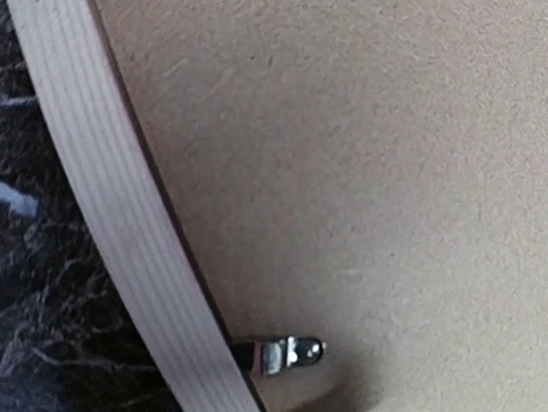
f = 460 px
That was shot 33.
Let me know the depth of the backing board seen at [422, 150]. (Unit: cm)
10.3 centimetres
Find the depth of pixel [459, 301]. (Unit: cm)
11.2 centimetres
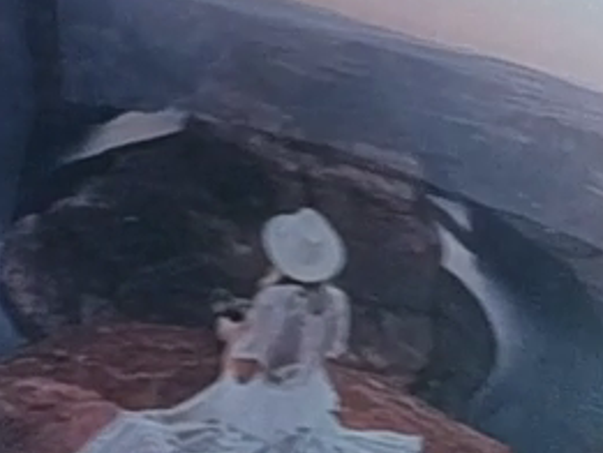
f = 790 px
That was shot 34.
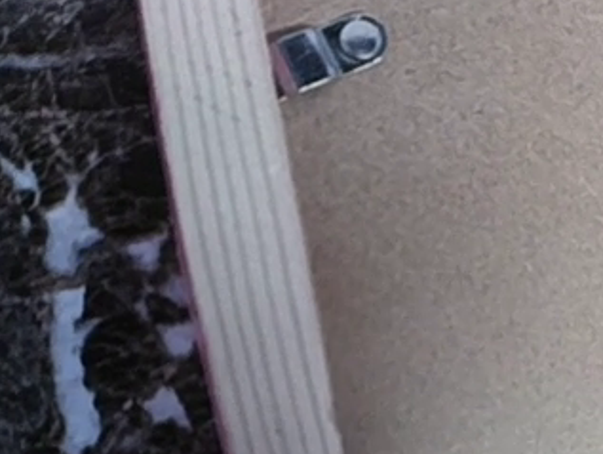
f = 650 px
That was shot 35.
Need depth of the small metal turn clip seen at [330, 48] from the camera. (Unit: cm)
9.4 centimetres
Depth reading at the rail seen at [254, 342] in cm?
8.1 centimetres
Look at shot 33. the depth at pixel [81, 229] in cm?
9.5 centimetres
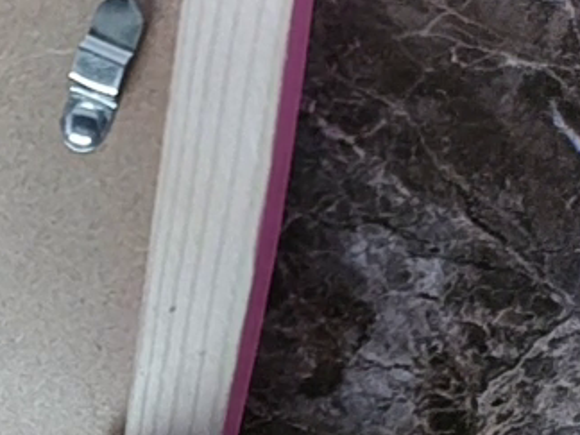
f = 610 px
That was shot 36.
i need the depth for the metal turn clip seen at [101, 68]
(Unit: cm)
8.9 centimetres
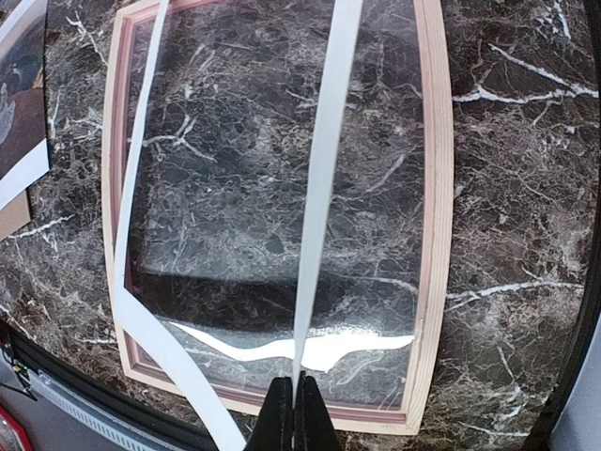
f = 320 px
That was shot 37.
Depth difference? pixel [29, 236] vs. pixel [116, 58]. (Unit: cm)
10.0 centimetres
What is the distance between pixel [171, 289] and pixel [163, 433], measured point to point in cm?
22.4 centimetres
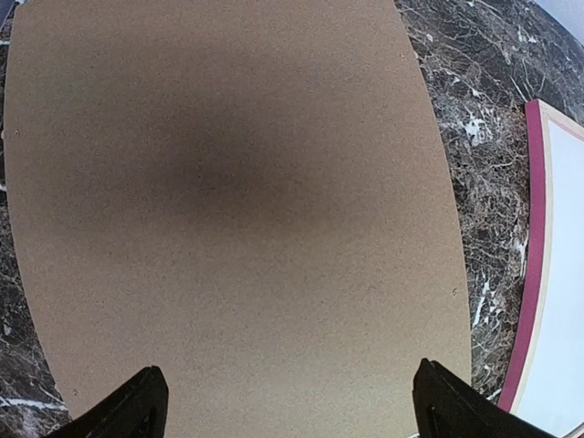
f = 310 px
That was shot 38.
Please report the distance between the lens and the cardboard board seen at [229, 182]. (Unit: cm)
17.9 centimetres
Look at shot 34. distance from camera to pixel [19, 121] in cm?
23.1 centimetres
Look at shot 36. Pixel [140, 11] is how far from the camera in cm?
8.8 centimetres
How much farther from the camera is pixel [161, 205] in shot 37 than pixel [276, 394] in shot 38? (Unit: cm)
12.3 centimetres
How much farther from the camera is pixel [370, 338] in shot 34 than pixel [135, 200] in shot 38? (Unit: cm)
7.7 centimetres
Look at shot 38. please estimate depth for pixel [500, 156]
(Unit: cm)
22.1 centimetres
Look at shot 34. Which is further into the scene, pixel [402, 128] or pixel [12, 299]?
pixel [402, 128]
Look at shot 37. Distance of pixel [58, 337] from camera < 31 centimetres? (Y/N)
N
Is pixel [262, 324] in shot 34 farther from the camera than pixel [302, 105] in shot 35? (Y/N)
Y
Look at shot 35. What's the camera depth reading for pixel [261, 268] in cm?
8.2 centimetres
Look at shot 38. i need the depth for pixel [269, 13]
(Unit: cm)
18.5 centimetres
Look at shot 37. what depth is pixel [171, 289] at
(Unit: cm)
31.2 centimetres
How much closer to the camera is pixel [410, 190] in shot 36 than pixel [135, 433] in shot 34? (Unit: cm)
13.2 centimetres
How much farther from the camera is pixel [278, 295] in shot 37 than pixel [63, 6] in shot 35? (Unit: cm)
18.8 centimetres
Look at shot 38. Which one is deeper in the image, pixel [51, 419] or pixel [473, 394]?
pixel [51, 419]
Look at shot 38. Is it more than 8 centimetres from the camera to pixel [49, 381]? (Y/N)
Y
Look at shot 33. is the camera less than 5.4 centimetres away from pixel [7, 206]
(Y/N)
N
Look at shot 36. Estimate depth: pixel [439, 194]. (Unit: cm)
9.3 centimetres
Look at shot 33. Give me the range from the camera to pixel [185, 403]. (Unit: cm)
8.7 centimetres
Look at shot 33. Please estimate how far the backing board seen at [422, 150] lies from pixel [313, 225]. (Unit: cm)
3.2 centimetres
